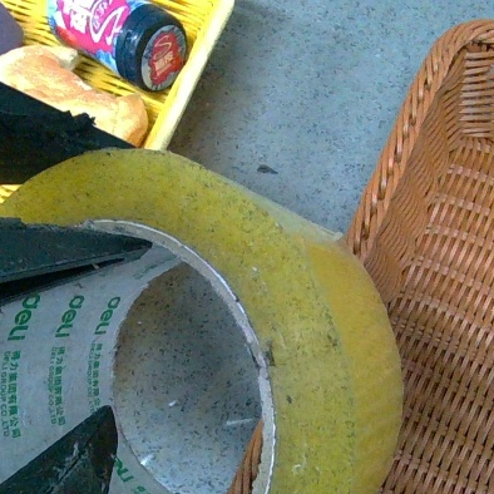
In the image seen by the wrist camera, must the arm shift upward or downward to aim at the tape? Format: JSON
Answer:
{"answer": "up"}
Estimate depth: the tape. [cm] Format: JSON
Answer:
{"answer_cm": 9}
